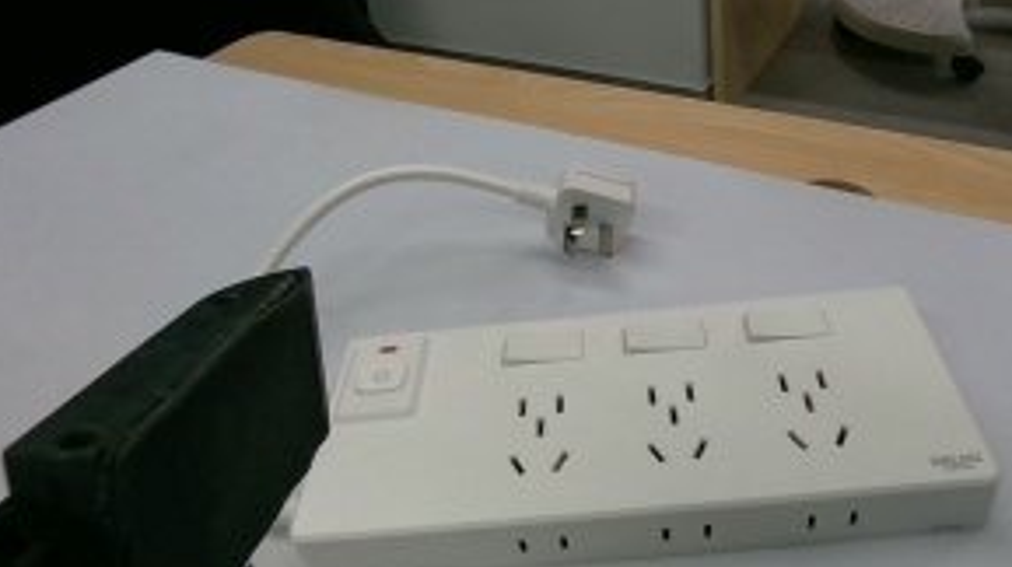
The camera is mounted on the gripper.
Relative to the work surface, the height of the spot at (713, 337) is 2.5 cm.
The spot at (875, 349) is 2.5 cm above the work surface.
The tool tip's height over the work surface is 14.9 cm.
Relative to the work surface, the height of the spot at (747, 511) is 2.0 cm.
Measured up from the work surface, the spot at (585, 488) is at 2.4 cm.
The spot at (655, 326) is 2.6 cm above the work surface.
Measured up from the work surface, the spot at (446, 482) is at 2.4 cm.
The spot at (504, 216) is 0.0 cm above the work surface.
